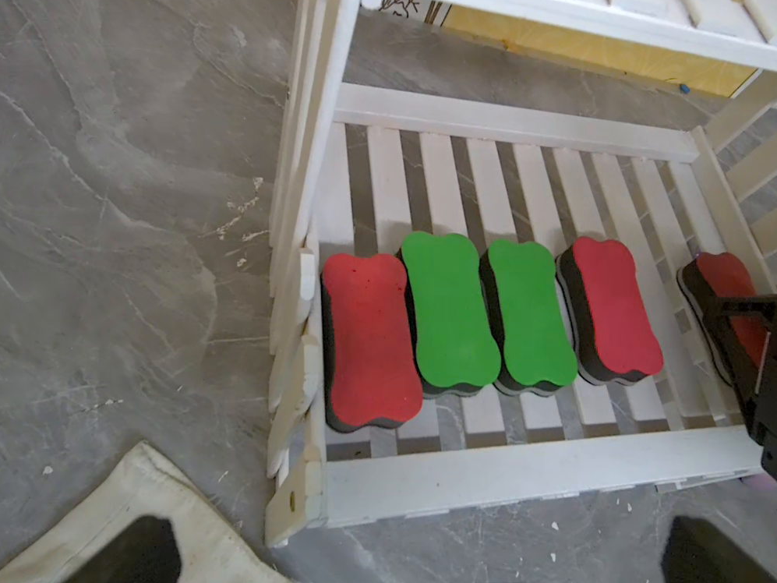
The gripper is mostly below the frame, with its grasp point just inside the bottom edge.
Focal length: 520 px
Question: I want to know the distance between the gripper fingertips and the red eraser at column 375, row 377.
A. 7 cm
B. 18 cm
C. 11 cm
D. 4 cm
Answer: C

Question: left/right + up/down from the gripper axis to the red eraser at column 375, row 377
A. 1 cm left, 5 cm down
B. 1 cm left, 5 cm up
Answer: A

